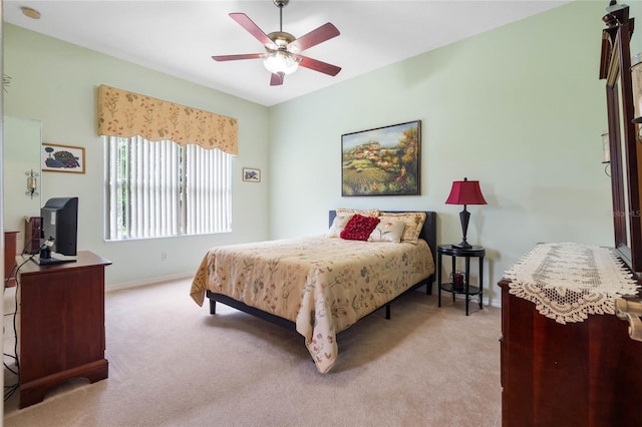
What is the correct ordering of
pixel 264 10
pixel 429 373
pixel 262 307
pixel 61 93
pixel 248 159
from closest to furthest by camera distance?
pixel 429 373 < pixel 262 307 < pixel 264 10 < pixel 61 93 < pixel 248 159

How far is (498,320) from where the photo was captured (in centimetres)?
275

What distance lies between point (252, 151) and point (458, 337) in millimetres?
4271

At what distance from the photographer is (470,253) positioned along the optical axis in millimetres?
2855

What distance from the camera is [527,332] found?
1.04 metres

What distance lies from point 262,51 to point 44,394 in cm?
368

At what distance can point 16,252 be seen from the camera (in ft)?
10.0

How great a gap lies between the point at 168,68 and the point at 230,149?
1376mm

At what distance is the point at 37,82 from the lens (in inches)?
125

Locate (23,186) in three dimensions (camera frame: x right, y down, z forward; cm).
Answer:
(-317, -28, 314)

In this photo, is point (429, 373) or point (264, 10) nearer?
point (429, 373)

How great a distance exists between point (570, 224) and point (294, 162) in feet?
12.4

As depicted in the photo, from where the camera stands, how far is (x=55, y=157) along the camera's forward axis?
3.29m

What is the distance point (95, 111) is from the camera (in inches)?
141

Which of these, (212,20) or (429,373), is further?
(212,20)

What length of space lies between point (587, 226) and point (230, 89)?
15.9ft

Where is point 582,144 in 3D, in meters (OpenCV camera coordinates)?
(2.35, -0.62, 2.66)

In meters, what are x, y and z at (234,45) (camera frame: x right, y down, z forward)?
(-1.00, -1.93, 3.39)

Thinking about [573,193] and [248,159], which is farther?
[248,159]

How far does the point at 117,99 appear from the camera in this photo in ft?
12.0

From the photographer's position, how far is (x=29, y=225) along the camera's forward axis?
3199mm

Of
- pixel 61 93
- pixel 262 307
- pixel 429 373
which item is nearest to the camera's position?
pixel 429 373

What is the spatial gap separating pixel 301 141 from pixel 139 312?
336cm
